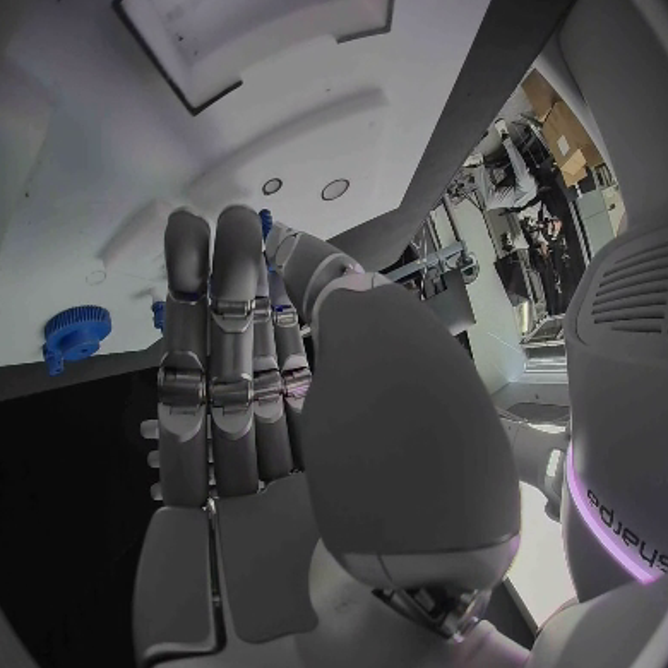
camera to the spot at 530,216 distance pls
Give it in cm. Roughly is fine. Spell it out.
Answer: one hundred ninety-four centimetres
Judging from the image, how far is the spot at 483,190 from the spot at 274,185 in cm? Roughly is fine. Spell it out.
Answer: two hundred sixty-nine centimetres
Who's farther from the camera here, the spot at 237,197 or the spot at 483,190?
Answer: the spot at 483,190
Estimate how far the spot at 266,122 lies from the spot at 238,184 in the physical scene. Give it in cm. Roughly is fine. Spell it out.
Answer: three centimetres
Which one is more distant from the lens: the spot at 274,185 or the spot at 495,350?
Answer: the spot at 495,350
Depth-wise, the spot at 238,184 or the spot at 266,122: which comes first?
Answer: the spot at 266,122
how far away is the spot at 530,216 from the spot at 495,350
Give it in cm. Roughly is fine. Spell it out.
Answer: one hundred sixty-nine centimetres
